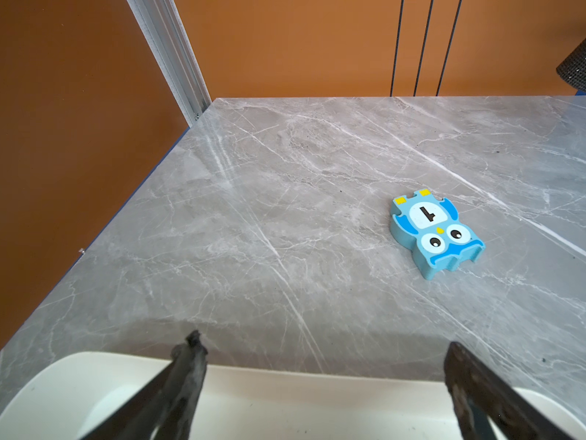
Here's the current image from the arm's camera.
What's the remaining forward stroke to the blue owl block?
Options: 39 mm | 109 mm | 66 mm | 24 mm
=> 109 mm
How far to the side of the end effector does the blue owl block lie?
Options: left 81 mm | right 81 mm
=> right 81 mm
